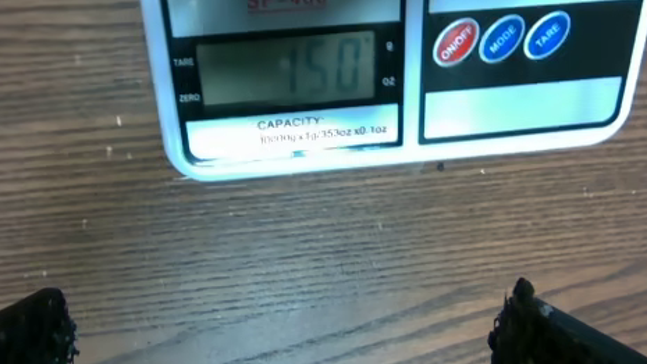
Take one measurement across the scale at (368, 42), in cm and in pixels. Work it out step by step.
Physical size ~ 15.2 cm
Edge pixels: (148, 43), (644, 43)
Size in the image = 644 - 148 = 496 px
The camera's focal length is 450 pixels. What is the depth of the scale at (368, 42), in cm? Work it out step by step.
Depth = focal length * physical size / size in the image = 450 * 15.2 / 496 = 13.8 cm
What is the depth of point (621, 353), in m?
0.068
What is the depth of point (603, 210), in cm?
17.4
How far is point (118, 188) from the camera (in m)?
0.155
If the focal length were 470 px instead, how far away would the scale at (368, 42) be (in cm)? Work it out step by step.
Depth = focal length * physical size / size in the image = 470 * 15.2 / 496 = 14.4 cm
